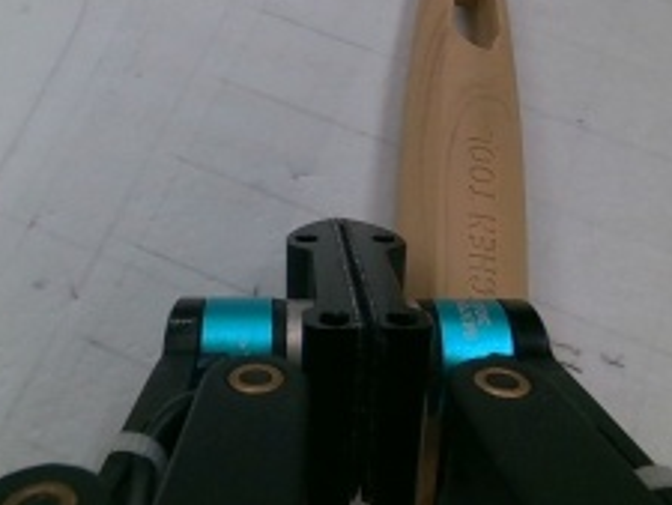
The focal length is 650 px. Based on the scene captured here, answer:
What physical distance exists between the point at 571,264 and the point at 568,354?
0.057 ft

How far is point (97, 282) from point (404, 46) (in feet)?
0.26

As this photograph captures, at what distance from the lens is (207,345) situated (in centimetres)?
7.6

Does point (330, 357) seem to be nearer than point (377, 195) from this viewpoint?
Yes

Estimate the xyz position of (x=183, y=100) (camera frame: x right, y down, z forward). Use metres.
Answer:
(-0.031, -0.031, 0.130)

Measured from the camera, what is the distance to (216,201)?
12.4 centimetres

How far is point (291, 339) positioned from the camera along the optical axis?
7.6cm

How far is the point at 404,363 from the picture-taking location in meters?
0.07

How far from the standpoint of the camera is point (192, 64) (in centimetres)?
13.3

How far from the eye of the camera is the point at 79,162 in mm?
124

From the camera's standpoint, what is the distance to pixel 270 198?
0.12 meters

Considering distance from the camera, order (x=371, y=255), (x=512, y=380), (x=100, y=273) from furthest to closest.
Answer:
(x=100, y=273) > (x=371, y=255) > (x=512, y=380)

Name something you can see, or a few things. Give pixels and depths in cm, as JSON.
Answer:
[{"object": "handle", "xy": [458, 141], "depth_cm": 11.5}]

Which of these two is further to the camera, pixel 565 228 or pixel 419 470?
pixel 565 228

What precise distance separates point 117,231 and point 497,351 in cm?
7.6

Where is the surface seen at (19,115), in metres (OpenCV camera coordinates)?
(-0.064, -0.028, 0.126)

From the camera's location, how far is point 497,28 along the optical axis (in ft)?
0.41
